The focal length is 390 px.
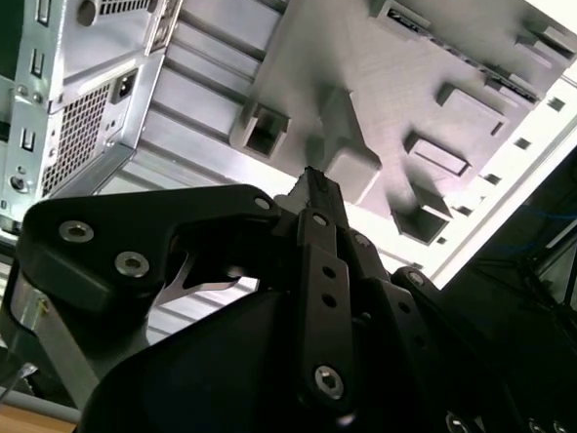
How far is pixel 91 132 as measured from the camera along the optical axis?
10.68 inches

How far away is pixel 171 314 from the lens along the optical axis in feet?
1.565

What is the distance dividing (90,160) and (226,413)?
28.3 centimetres

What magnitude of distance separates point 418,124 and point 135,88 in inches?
9.43

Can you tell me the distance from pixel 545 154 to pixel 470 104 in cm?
10.1

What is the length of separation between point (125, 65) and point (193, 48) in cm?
9.4

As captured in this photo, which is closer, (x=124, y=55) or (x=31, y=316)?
(x=31, y=316)

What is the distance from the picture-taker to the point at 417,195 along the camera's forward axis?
1.139 ft

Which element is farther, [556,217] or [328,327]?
[556,217]

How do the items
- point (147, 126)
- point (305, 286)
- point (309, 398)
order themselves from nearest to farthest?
point (309, 398), point (305, 286), point (147, 126)

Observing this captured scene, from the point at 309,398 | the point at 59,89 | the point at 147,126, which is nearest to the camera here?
the point at 309,398

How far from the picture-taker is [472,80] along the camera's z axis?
0.311 meters

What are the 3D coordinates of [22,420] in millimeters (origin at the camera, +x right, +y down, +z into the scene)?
(-577, 445, 830)

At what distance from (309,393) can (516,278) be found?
4.894 ft

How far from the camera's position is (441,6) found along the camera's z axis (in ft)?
0.934

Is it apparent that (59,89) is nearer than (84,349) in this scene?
No

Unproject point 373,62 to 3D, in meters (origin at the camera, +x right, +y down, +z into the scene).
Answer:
(0.068, -0.122, 0.307)

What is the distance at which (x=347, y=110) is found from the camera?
270mm

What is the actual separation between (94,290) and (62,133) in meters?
0.188

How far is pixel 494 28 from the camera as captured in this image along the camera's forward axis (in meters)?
0.291

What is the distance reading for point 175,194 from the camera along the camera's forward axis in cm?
10.3

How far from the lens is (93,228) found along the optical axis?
0.263 ft

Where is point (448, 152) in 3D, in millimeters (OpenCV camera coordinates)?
(140, -56, 338)
